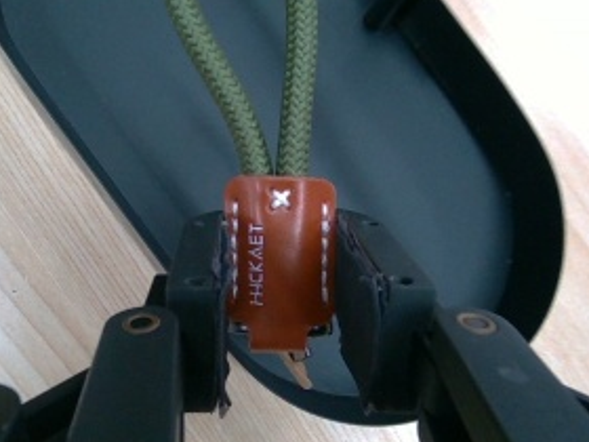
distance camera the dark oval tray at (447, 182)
~222 millimetres

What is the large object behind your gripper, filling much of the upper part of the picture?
A dark tray with rounded ends

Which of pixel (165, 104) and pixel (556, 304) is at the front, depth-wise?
pixel (165, 104)

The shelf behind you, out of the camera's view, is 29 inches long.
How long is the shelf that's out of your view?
29 inches

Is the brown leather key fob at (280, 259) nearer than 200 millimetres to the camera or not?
yes

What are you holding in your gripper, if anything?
I'm holding a brown leather piece attached to a cord.

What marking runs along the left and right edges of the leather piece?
White stitching

